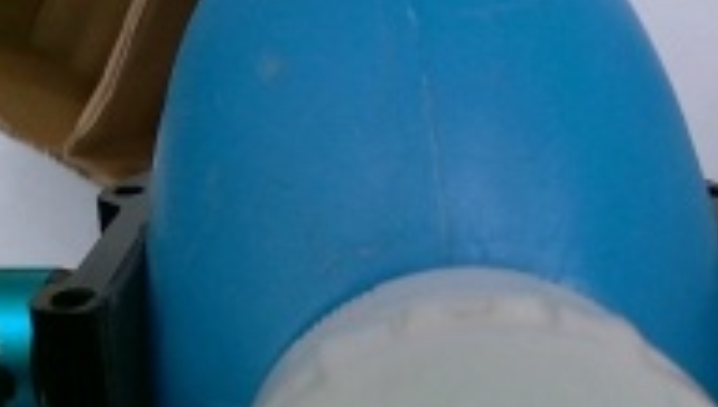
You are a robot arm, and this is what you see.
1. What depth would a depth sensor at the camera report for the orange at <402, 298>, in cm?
I can't tell, because I don't see any orange.
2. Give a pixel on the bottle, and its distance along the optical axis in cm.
<428, 113>, 8.1 centimetres
